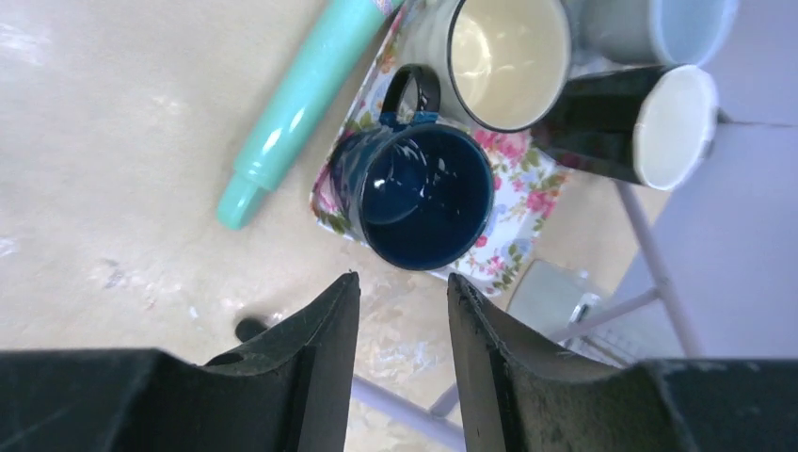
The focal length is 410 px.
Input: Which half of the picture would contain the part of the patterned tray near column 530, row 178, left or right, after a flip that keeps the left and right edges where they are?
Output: Right
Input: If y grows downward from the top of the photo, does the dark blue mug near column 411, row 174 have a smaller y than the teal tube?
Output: No
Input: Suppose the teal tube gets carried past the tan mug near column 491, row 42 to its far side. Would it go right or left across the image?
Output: Right
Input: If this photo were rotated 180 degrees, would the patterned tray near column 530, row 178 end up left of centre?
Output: Yes
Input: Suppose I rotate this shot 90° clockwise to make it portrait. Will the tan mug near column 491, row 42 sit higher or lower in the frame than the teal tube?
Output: Lower
